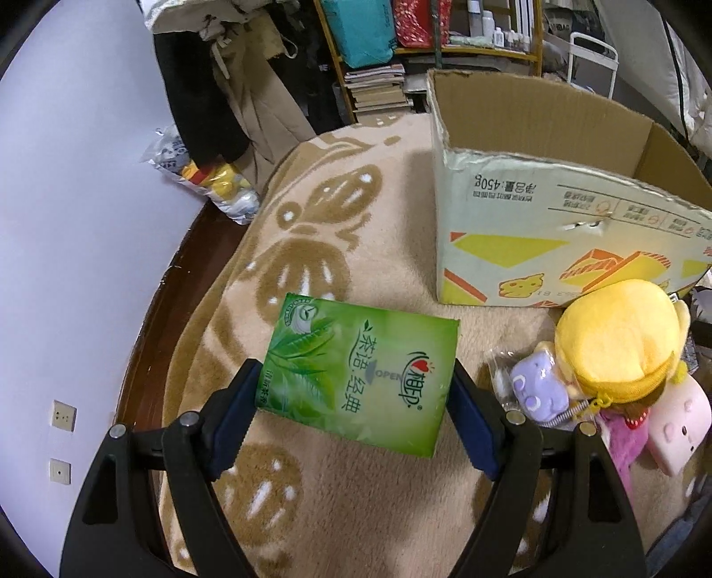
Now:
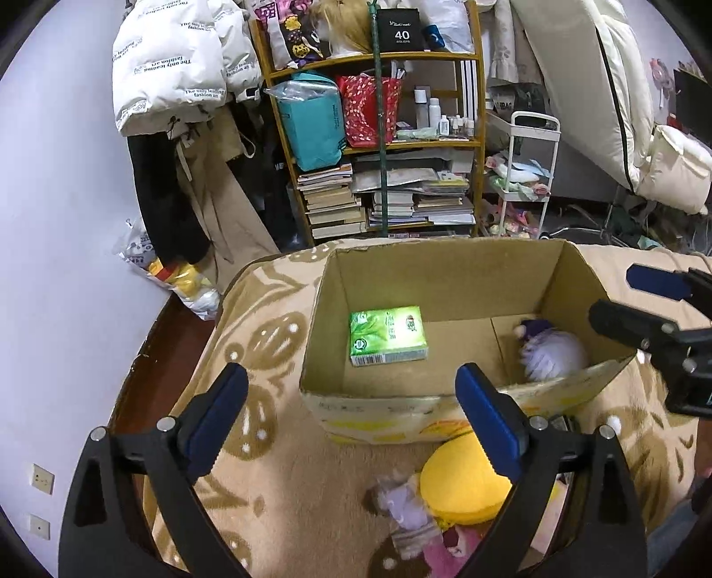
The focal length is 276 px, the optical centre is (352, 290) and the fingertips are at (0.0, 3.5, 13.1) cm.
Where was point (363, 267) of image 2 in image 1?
[465, 96]
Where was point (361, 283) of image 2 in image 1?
[463, 116]
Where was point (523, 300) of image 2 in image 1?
[619, 169]
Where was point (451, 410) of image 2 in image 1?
[614, 223]
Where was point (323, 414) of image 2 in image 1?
[466, 212]
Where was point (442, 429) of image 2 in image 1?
[586, 272]
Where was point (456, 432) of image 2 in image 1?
[594, 286]
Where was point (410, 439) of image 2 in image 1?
[540, 294]
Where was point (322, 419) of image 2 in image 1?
[457, 230]
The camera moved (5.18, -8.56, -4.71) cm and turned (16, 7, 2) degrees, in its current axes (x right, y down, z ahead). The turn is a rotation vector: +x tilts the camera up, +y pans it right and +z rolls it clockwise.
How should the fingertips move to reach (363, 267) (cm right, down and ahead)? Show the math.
Match in image 1: (465, 96)
Lens distortion: too large to triangulate
Depth ≈ 26.2 cm
Right of the camera = (x − centre x) × depth / focal length = (363 − 352) × 26.2 / 276 = 1.0 cm
Down from the camera = (y − centre y) × depth / focal length = (267 − 290) × 26.2 / 276 = -2.2 cm
From the fingertips = (right, down, depth) − fingertips = (1.0, -2.2, 26.2) − (0.0, 3.5, 13.1) = (1.0, -5.7, 13.1) cm
Between the fingers? no
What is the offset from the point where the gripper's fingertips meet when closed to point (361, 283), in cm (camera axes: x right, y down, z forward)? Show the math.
Match in image 1: (463, 116)
Lens distortion: too large to triangulate
Depth ≈ 27.4 cm
Right of the camera = (x − centre x) × depth / focal length = (361 − 352) × 27.4 / 276 = 0.9 cm
Down from the camera = (y − centre y) × depth / focal length = (283 − 290) × 27.4 / 276 = -0.7 cm
From the fingertips = (right, down, depth) − fingertips = (0.9, -0.7, 27.4) − (0.0, 3.5, 13.1) = (0.9, -4.2, 14.3) cm
Between the fingers? no
